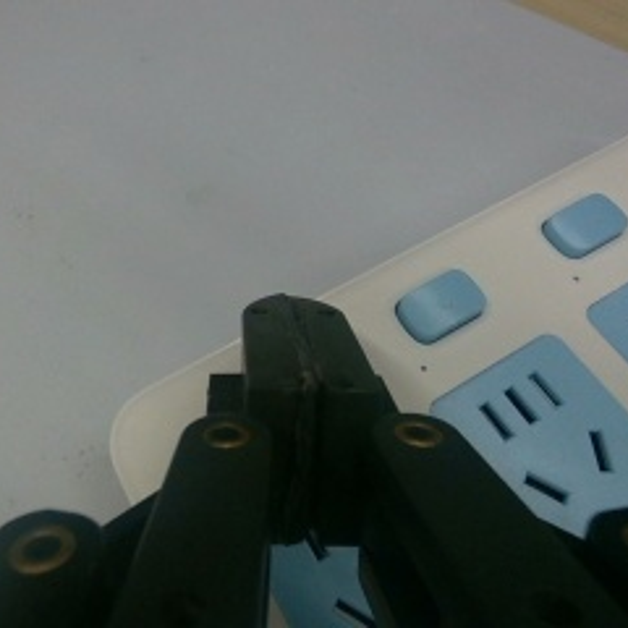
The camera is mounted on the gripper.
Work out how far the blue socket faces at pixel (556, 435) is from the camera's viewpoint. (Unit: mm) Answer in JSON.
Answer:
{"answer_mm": 106}
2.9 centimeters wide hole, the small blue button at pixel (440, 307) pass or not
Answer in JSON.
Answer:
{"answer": true}
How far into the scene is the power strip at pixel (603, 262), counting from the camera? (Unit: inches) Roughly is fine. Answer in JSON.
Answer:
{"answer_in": 5}
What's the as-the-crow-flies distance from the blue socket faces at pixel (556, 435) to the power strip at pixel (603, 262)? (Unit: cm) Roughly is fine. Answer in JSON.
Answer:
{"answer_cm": 4}
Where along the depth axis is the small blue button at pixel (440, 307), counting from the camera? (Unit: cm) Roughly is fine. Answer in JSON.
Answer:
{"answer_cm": 12}
